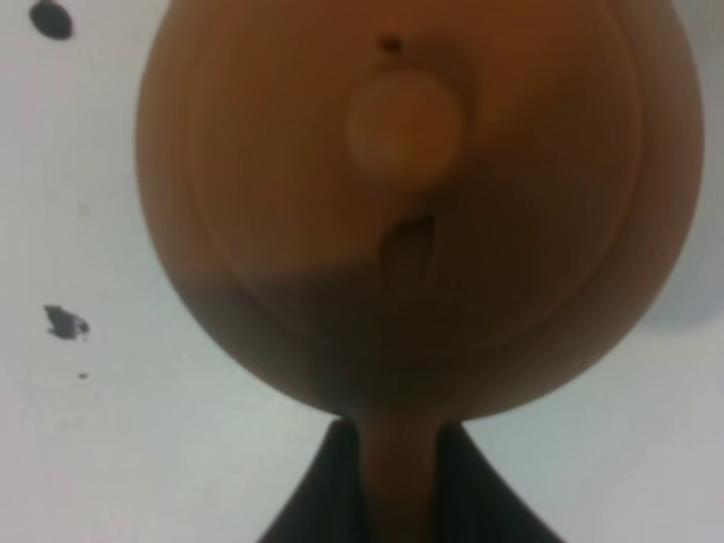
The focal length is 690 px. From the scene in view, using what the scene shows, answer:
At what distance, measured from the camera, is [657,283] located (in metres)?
0.16

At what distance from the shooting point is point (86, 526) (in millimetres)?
189

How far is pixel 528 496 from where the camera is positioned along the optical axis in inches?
6.84

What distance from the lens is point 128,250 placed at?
170mm

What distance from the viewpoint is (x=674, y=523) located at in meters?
0.17

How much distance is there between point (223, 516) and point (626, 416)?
0.347 ft

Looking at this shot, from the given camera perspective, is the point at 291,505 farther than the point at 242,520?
No

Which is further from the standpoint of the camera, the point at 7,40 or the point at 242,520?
the point at 242,520

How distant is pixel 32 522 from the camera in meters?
0.19

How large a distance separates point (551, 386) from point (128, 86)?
4.77 inches

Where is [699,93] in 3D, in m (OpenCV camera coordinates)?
(0.071, -0.038, 0.148)

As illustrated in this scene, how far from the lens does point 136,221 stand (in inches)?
6.60

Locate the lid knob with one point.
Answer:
(404, 126)

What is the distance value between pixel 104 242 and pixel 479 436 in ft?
0.34

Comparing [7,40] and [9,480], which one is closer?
[7,40]

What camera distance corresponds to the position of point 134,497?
7.30 inches

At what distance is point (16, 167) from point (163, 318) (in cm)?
5.0

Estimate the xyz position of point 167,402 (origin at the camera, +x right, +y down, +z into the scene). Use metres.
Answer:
(-0.051, 0.033, 0.178)
